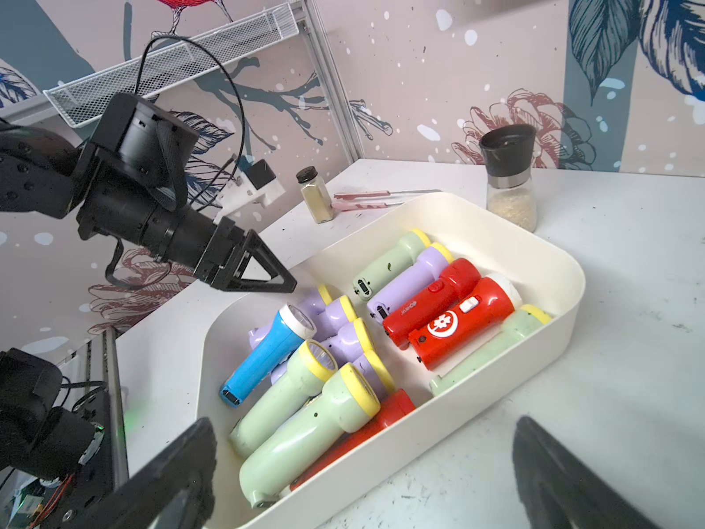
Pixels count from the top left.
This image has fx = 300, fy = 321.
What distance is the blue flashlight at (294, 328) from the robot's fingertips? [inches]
Distance is 9.6 in.
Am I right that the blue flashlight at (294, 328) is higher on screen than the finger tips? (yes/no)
Yes.
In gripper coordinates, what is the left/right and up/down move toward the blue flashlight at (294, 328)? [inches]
The in-plane displacement from the gripper axis to the blue flashlight at (294, 328) amounts to 3.1 in left and 4.6 in down.
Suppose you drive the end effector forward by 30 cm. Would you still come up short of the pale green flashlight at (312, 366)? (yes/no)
no
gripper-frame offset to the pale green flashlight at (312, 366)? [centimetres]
It's 5.0 cm left, 11.6 cm down and 14.5 cm forward in the gripper's frame.
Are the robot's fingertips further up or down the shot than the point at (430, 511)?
The robot's fingertips are further up in the shot.
